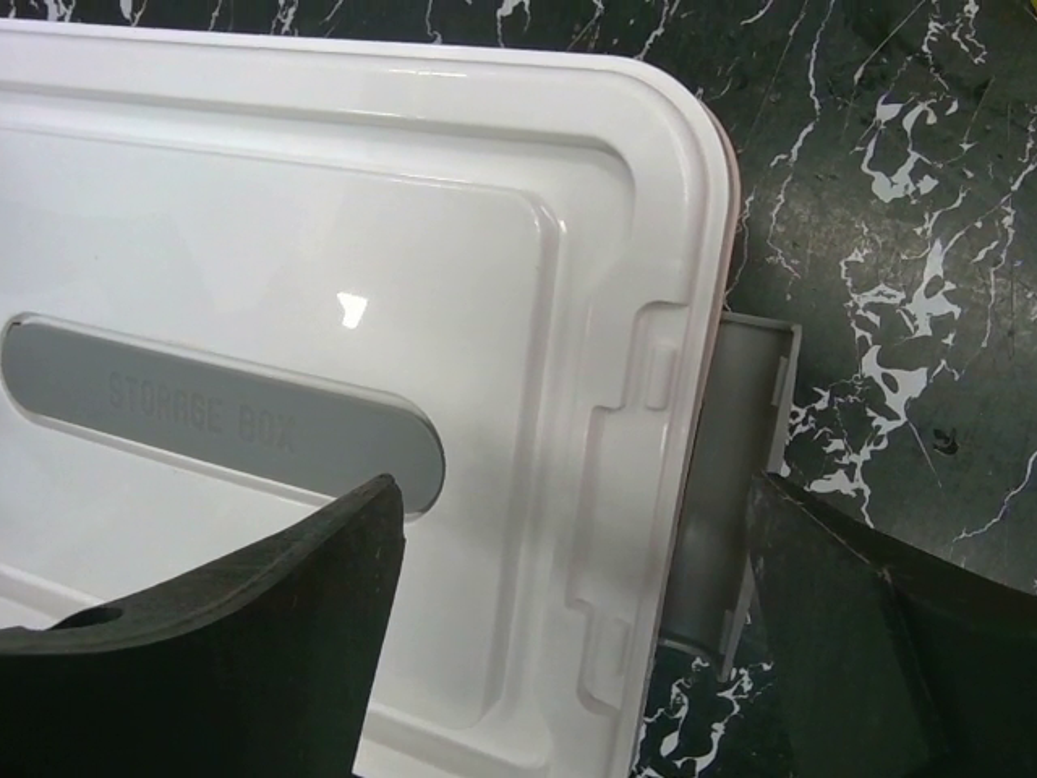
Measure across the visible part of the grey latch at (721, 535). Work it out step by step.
True size ≈ 10.2 cm
Edge pixels: (698, 655), (764, 319)
Size in pixels = √((764 - 698)² + (655 - 319)²) = 342 px
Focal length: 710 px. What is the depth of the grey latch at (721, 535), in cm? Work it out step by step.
Distance from the camera = focal length · true size / size in pixels = 710 · 10.2 / 342 = 21.2 cm
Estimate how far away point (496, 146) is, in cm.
18.2
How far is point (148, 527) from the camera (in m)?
0.228
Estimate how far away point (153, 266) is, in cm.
21.6
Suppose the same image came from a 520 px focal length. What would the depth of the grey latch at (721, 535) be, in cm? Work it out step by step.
Distance from the camera = focal length · true size / size in pixels = 520 · 10.2 / 342 = 15.5 cm
